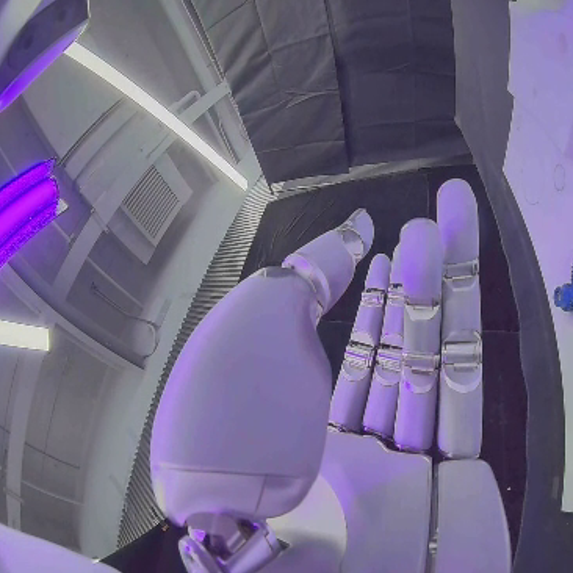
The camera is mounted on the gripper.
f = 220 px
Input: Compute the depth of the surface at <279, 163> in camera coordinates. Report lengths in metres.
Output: 1.240 metres
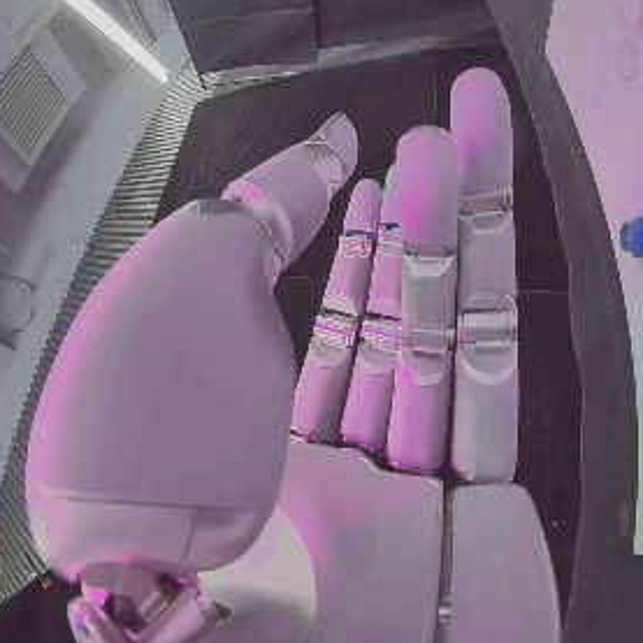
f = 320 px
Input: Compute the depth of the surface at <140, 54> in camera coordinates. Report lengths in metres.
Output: 1.190 metres
